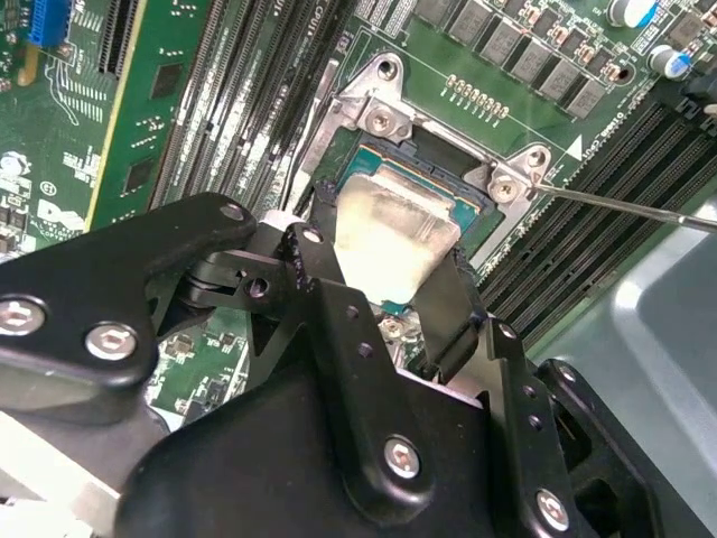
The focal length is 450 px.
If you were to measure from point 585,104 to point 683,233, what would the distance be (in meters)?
0.068

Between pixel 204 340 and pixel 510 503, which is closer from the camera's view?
pixel 510 503

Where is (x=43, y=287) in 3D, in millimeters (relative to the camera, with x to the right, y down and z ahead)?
(-44, 3, 62)

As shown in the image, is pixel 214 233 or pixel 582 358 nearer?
pixel 214 233

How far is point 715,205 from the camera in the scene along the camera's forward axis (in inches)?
5.97

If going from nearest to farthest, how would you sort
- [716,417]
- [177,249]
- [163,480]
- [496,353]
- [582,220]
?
[163,480] < [177,249] < [496,353] < [716,417] < [582,220]

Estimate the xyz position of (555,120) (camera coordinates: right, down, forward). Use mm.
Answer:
(61, -45, 135)

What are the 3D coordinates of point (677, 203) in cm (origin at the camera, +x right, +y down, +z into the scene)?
(11.0, -2.2, 15.1)

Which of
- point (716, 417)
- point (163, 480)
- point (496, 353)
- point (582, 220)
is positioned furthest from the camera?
point (582, 220)

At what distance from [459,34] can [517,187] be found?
50mm

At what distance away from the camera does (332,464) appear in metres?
0.063

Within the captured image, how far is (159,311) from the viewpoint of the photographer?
86 mm

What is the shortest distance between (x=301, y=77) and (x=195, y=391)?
15.5 cm

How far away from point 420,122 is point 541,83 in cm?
3.6

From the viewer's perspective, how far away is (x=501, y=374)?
9.7cm

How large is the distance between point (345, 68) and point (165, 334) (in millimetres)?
87

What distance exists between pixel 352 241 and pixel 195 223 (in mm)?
63

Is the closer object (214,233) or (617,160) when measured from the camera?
(214,233)

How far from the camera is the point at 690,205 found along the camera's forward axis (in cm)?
15.2

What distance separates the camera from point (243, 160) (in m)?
0.142

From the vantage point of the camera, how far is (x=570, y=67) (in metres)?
0.122

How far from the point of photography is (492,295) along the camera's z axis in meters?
0.174

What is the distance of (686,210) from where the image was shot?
0.153 metres
